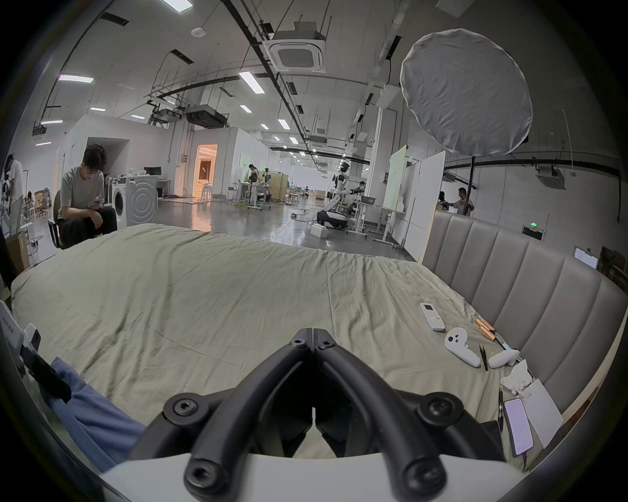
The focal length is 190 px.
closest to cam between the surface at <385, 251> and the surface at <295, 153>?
The surface at <385, 251>

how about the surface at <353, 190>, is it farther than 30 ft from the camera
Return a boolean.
False

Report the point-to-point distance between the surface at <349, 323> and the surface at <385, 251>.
9.7 ft

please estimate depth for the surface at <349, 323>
1.5 ft

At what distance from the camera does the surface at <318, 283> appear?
2.1 ft

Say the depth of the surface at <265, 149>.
21.6 ft

